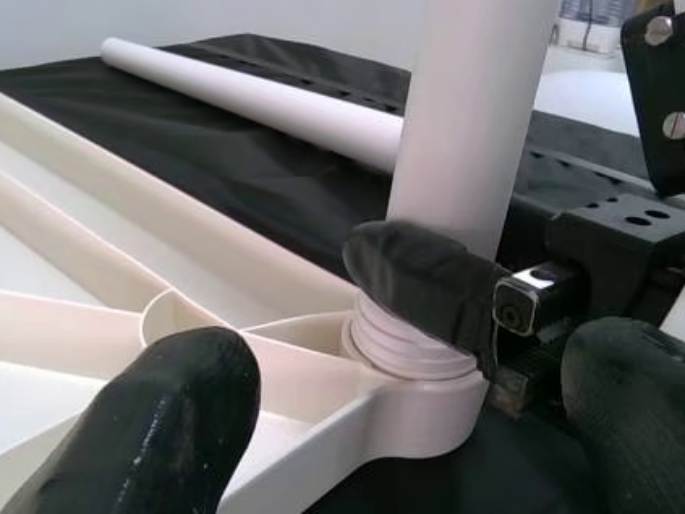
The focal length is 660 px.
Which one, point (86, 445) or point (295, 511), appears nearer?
point (86, 445)

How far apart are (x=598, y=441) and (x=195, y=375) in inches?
2.03

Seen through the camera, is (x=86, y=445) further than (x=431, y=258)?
No

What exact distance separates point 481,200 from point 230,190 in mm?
229

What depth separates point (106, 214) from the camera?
31.7 centimetres

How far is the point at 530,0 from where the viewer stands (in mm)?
159

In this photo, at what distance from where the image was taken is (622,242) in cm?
15.0

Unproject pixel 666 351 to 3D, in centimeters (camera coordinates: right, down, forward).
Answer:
(3.9, 1.1, 7.9)

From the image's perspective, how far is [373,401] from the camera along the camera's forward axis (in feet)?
0.624

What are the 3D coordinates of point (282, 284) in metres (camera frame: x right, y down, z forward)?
(-0.022, 0.011, 0.249)

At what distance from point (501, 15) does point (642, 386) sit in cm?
11.1

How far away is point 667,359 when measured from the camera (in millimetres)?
77

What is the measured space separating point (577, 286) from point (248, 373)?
0.093m

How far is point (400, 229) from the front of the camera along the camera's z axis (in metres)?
0.179

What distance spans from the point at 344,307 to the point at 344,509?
0.068m

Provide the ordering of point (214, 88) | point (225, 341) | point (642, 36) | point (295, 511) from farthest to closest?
1. point (214, 88)
2. point (295, 511)
3. point (642, 36)
4. point (225, 341)

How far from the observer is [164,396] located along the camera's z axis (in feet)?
0.234

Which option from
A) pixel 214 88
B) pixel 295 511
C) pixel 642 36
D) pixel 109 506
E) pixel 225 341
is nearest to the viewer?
pixel 109 506

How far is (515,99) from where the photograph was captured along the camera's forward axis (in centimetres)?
17.0

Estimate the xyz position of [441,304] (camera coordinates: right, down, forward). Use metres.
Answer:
(0.025, 0.012, 0.165)

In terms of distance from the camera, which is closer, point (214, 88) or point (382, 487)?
point (382, 487)

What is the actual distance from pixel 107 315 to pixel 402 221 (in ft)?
0.303

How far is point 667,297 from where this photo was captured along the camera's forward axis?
0.471ft
